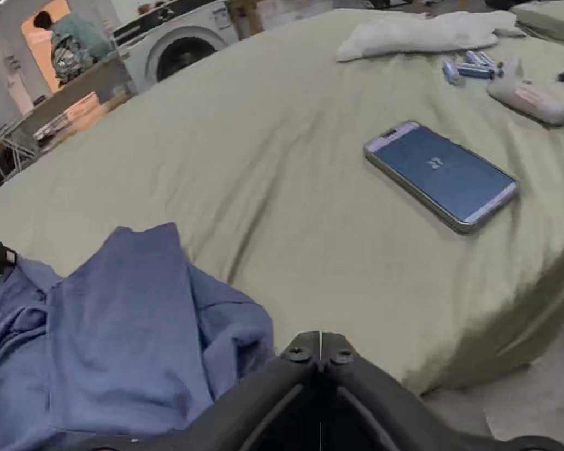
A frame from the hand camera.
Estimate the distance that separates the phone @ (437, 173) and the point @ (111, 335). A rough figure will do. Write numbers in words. Thirty-one centimetres.
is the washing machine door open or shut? looks shut
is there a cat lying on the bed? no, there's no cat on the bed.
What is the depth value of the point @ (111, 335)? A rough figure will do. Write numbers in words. Twenty-two centimetres.
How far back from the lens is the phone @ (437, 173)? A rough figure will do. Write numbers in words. Twenty-five centimetres.
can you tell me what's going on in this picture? a gripper is over a bed with a pale greenish-beige sheet, with a blue cloth and a phone lying on it, some small items further back, and a washing machine and a person in the background.
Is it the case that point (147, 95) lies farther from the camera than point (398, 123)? Yes.
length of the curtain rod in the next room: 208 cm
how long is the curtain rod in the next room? the curtain rod in the next room is 208 cm long.
